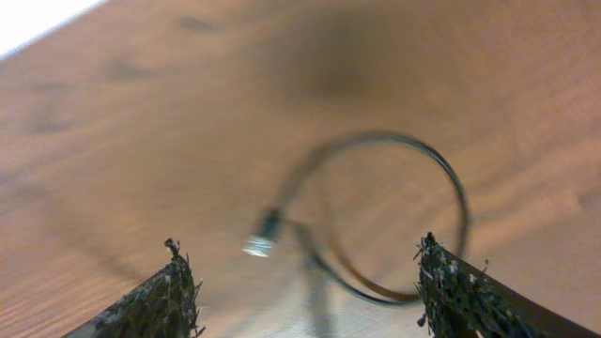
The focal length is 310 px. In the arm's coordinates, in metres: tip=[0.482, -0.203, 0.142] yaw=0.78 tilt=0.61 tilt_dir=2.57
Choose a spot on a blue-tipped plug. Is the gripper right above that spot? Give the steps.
Blue-tipped plug: at (259, 244)
Where the gripper would land: (325, 243)
Offset right in the picture ~ -0.052 m
Offset up in the picture ~ -0.002 m
Picture right, in the arm's axes = (cos(yaw), sin(yaw)) = (cos(0.78), sin(0.78)) = (0.711, 0.703)
Picture up, in the arm's axes = (-sin(yaw), cos(yaw)) = (-0.703, 0.711)
Move = offset right * picture right + offset up * picture up = -0.052 * (0.711, 0.703) + (-0.002) * (-0.703, 0.711) = (-0.036, -0.038) m
Goal = tip + move = (0.482, -0.203) + (-0.036, -0.038) = (0.446, -0.241) m
Distance to move = sqrt((-0.036)**2 + (-0.038)**2) = 0.052 m
Lined up (within 0.02 m)? 0.052 >= 0.02, so no
